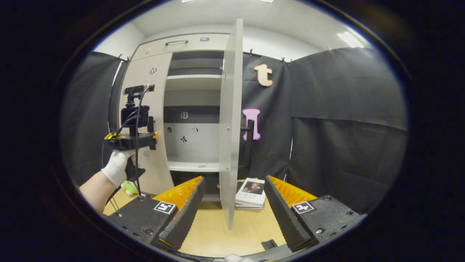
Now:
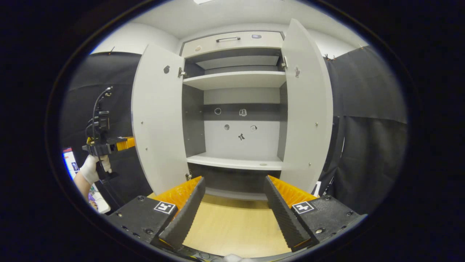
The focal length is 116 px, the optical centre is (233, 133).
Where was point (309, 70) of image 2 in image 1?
[231, 72]
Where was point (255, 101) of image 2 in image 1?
[197, 104]
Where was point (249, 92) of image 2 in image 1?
[191, 94]
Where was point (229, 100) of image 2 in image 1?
[172, 102]
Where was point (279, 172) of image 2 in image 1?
[218, 173]
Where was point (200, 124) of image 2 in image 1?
hidden
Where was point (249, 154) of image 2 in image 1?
[192, 156]
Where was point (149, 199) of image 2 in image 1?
on the gripper
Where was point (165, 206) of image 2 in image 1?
on the gripper
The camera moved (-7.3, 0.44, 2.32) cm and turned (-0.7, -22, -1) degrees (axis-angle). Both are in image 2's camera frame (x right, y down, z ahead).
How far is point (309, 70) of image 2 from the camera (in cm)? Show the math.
Same point in image 1: (231, 72)
Lens distortion: too large to triangulate
Depth ≈ 15.3 cm
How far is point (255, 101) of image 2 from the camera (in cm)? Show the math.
Same point in image 1: (197, 104)
Lens distortion: too large to triangulate
Depth ≈ 55.5 cm
